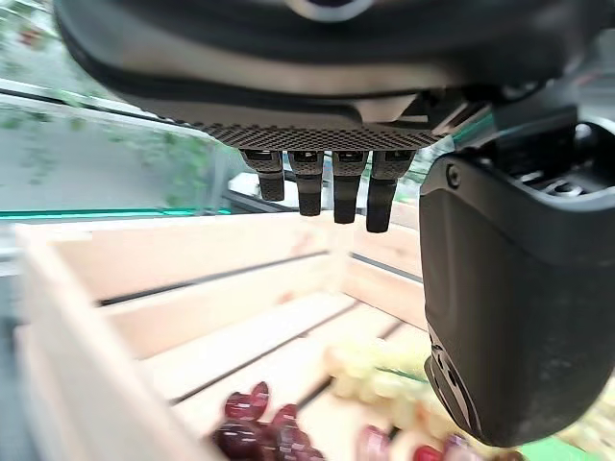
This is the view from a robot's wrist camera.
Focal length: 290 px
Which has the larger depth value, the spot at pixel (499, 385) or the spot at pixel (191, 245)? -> It would be the spot at pixel (191, 245).
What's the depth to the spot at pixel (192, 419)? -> 22.2 centimeters or so.
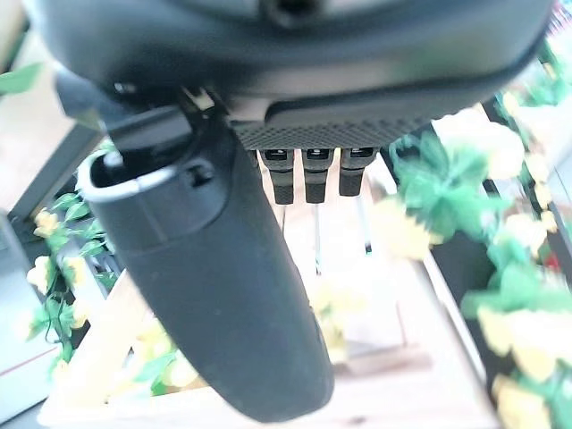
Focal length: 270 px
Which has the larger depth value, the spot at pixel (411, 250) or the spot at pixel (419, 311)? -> It would be the spot at pixel (411, 250).
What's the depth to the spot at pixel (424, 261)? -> 15.8 centimeters or so.
